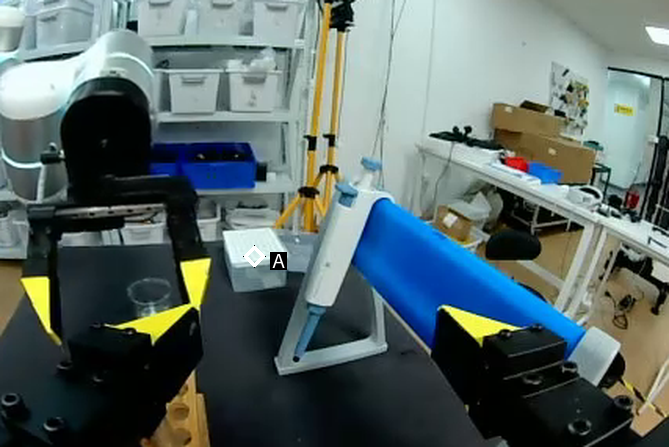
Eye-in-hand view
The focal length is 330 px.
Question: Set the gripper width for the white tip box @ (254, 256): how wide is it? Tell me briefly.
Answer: Close to 4.3 in.

